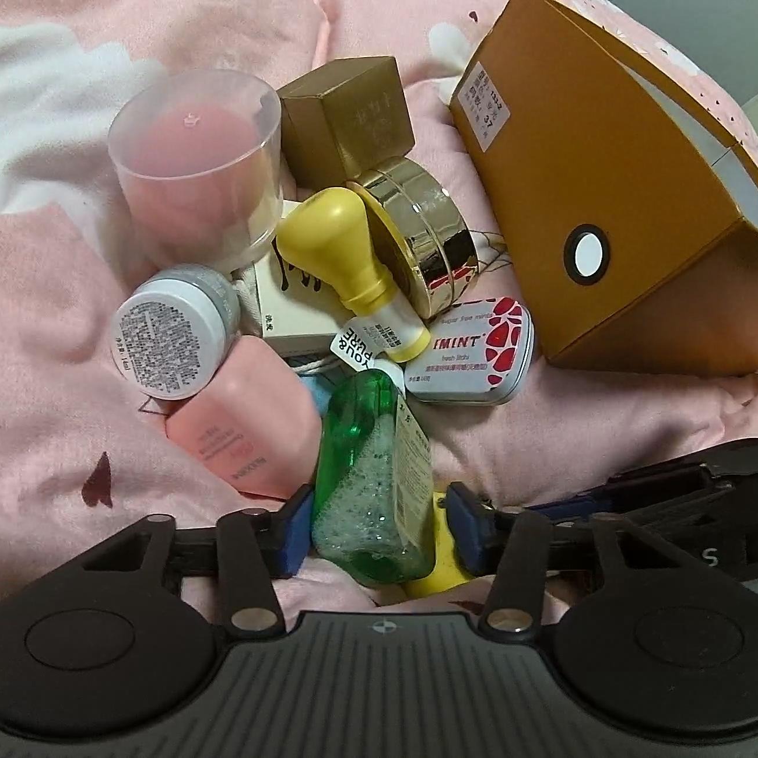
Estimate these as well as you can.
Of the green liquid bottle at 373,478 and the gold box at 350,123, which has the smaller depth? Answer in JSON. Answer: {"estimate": "green liquid bottle"}
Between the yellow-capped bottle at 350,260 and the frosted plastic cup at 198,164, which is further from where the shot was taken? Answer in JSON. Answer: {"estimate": "yellow-capped bottle"}
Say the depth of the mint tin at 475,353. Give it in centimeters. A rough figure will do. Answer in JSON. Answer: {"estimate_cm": 17}
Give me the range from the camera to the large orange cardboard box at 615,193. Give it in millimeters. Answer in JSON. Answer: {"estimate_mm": 148}
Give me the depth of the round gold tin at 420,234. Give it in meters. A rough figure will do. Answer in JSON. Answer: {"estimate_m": 0.16}
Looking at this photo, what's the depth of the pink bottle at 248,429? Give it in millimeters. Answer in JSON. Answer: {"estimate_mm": 138}
